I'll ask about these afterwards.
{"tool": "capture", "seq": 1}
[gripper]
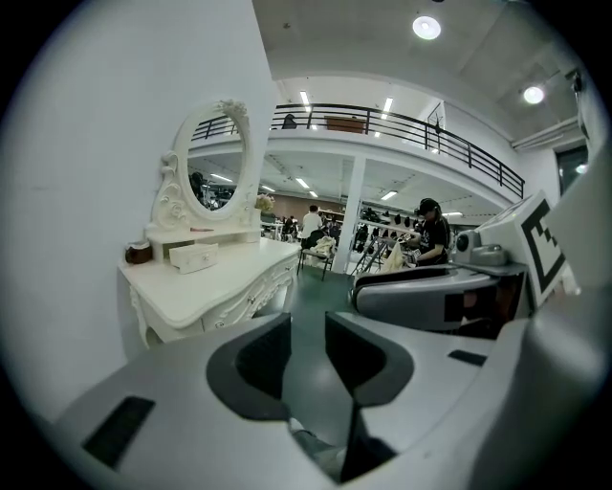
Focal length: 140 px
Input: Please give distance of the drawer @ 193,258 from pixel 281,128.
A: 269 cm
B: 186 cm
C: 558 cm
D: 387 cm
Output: D
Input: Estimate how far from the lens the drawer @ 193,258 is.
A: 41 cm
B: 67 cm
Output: A
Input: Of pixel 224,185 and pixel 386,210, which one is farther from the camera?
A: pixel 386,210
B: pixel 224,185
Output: B
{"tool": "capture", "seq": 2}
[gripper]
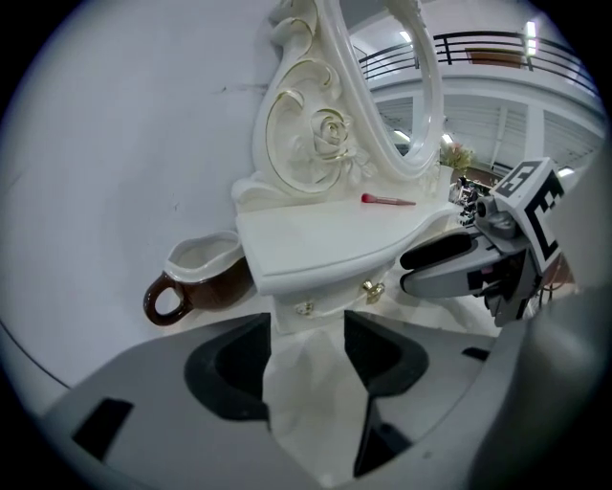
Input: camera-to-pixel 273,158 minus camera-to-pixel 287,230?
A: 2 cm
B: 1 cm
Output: A
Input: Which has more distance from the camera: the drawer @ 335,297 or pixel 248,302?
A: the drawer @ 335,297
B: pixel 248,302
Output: B
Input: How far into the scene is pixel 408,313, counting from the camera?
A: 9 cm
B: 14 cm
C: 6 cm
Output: B
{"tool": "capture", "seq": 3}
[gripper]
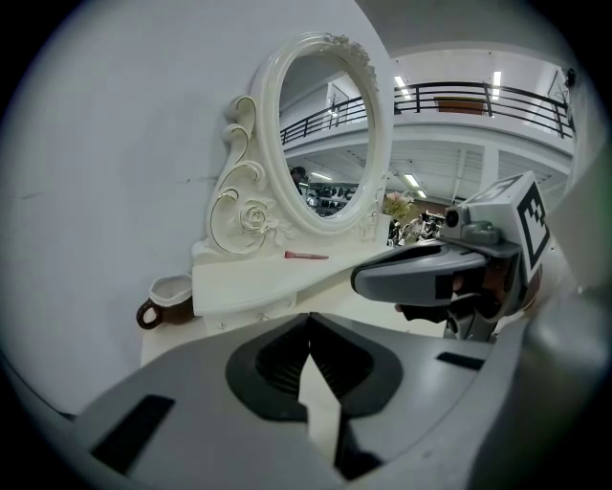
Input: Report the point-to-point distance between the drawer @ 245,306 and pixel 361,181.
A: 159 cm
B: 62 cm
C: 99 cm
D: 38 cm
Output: B
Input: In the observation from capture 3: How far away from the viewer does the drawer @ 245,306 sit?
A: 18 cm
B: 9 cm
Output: A
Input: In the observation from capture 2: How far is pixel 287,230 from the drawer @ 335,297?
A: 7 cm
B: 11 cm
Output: A
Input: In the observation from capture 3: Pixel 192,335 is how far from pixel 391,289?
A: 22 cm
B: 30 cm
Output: B
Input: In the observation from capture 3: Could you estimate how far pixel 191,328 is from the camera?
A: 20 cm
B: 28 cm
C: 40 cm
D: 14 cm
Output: A
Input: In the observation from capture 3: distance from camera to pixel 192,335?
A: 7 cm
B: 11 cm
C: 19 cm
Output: C
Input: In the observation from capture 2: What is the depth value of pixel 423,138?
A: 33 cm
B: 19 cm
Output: A
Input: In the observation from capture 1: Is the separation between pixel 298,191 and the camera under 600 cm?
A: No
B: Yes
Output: B
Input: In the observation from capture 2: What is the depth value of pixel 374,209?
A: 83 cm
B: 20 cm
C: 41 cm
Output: B
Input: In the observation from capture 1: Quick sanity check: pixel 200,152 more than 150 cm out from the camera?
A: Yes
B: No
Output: A
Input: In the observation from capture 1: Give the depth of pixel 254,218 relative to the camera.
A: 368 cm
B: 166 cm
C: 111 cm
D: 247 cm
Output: C
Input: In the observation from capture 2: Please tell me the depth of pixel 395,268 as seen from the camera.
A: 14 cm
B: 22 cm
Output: B
